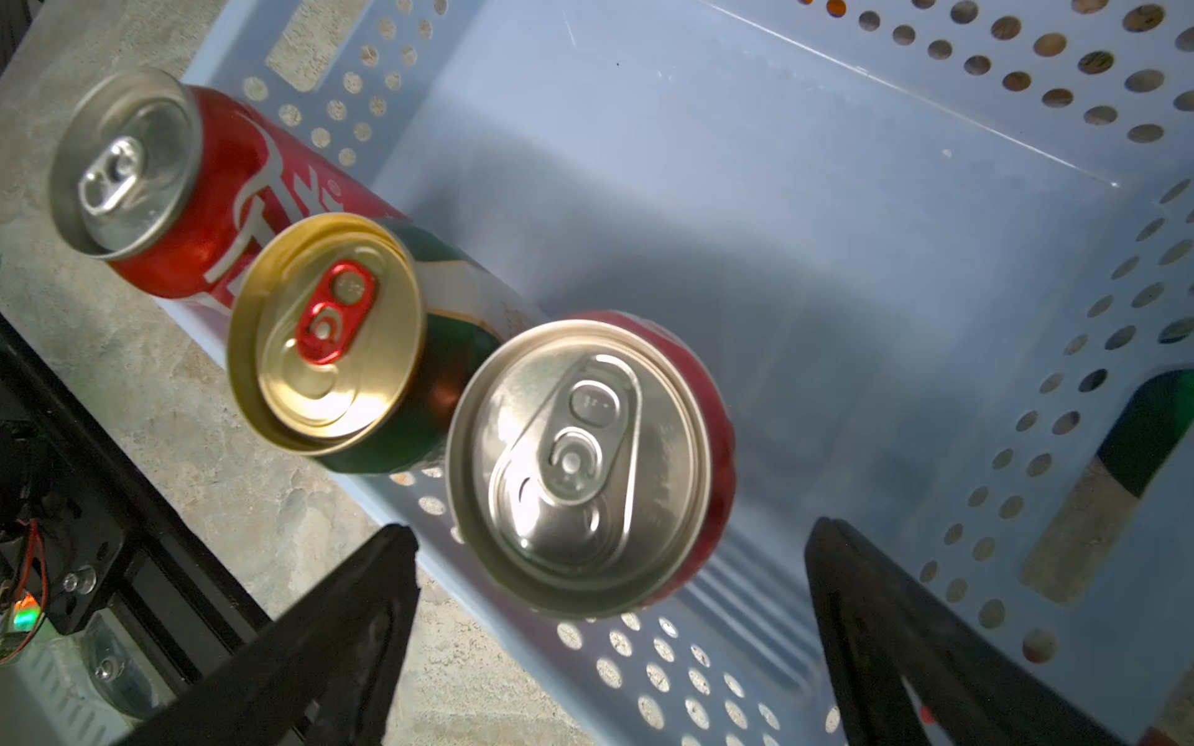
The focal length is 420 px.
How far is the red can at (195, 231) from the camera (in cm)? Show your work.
True size ≈ 6.1 cm
Opposite edges: (156, 295), (265, 119)
Size in the image = sqrt((265 - 156)^2 + (295 - 119)^2) = 207 px
Depth = focal length * true size / size in the image = 420 * 6.1 / 207 = 12.4 cm
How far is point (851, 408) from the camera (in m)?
0.175
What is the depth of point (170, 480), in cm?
24.1
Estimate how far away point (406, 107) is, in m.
0.233
